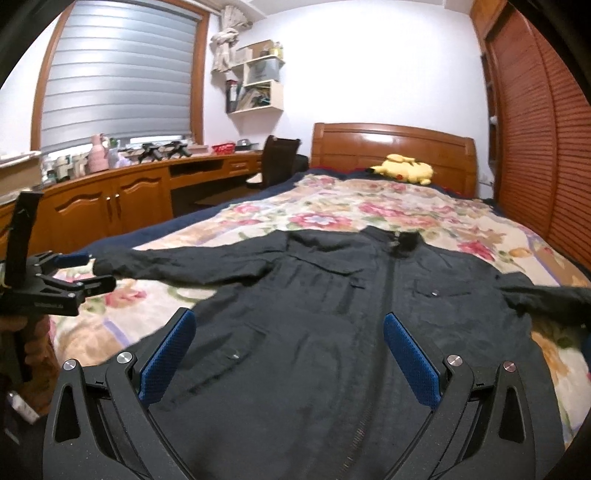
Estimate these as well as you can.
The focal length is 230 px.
Along the camera's viewing axis, pixel (x=411, y=331) is 84 millimetres out.
Along the camera's viewing axis, pixel (x=233, y=112) is 1966 millimetres out.
Along the camera's viewing axis, pixel (x=297, y=360) is 213 millimetres out.
Along the camera's viewing axis, pixel (x=466, y=247) is 518 millimetres out.
Along the camera's viewing axis, pixel (x=331, y=76) is 1654 millimetres out.
Along the camera's viewing axis, pixel (x=384, y=106) is 1576 millimetres out.
From where the picture was taken, pixel (x=479, y=266) is about 373 millimetres away.
